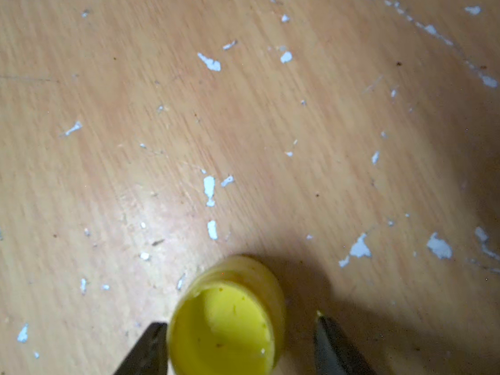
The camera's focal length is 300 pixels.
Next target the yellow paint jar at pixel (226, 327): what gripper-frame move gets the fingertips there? 0.3 centimeters left, 0.8 centimeters up, 0.3 centimeters back
